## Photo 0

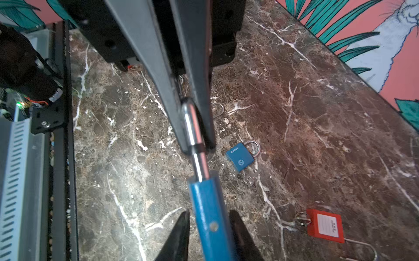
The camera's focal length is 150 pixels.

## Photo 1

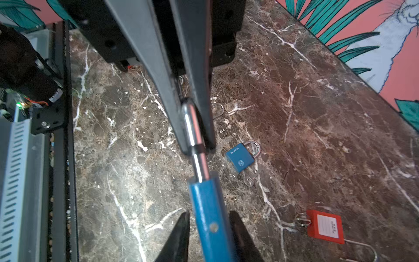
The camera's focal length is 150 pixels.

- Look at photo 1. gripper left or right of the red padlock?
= left
